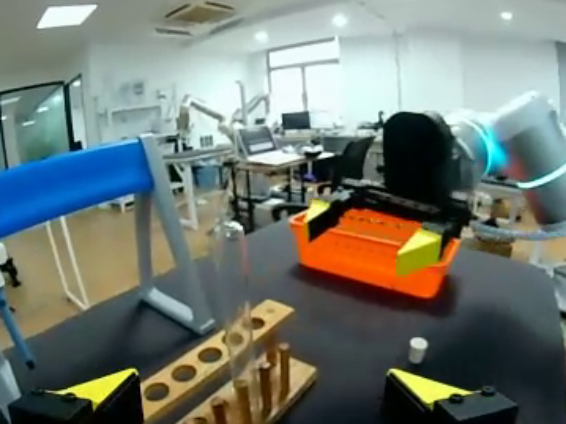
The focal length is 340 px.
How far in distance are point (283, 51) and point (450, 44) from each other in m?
3.24

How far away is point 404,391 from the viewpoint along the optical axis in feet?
0.27

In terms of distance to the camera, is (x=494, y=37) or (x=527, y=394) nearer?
(x=527, y=394)

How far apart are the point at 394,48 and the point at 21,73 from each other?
611.9 cm

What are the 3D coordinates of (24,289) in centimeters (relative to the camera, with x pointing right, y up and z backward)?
(-216.4, -58.3, -214.1)

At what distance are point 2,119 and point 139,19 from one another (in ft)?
9.34

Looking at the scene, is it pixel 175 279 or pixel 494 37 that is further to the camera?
pixel 494 37

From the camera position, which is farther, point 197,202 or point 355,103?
point 355,103

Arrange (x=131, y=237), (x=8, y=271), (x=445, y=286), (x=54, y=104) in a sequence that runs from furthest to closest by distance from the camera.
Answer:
(x=54, y=104)
(x=131, y=237)
(x=8, y=271)
(x=445, y=286)

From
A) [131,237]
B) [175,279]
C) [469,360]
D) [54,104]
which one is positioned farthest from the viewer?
[54,104]

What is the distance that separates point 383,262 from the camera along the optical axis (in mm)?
516

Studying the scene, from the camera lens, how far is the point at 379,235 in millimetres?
652

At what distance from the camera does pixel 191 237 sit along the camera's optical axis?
3117 millimetres

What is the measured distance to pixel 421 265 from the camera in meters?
0.23

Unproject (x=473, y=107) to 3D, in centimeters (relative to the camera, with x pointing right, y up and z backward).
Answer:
(283.9, 162.4, -426.2)

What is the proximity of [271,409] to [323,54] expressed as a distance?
20.645 feet

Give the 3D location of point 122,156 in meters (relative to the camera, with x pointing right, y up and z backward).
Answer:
(-0.195, 0.072, -0.374)

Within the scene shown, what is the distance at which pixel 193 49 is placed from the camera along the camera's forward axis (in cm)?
518.6

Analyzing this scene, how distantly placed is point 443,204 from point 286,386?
0.771 feet

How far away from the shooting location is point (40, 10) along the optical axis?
2.33 m

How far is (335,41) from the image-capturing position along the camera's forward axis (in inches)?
213.76

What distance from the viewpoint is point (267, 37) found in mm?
5231

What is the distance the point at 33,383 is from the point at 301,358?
35.9 centimetres
